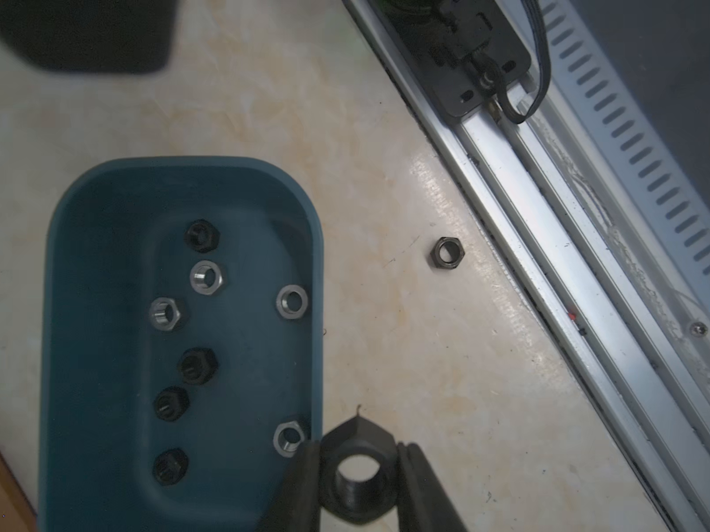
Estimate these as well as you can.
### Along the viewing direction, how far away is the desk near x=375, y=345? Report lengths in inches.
8.7 in.

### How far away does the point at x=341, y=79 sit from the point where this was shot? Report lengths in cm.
23.7 cm.

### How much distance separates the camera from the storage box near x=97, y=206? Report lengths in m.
0.186 m.

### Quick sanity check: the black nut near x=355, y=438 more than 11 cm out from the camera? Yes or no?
No.

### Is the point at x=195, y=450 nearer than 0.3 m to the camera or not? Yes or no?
Yes.

